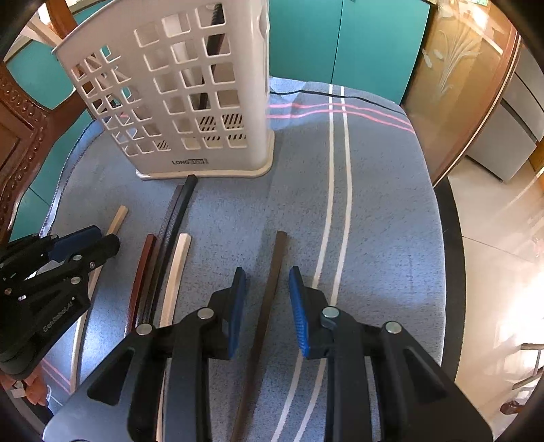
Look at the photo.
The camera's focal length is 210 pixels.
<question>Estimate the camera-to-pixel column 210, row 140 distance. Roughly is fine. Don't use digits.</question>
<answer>fourteen centimetres</answer>
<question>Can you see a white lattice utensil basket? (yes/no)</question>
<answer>yes</answer>
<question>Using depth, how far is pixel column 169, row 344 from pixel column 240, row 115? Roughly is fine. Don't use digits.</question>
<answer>thirteen centimetres</answer>
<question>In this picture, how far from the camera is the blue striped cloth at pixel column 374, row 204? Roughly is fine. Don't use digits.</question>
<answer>fourteen centimetres</answer>
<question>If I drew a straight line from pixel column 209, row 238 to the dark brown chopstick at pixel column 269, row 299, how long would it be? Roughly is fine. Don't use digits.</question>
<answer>six centimetres</answer>
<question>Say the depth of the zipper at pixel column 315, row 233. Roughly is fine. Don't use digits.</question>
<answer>zipper not found</answer>
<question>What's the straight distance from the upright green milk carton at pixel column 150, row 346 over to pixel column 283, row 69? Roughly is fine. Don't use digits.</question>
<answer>no upright green milk carton visible</answer>
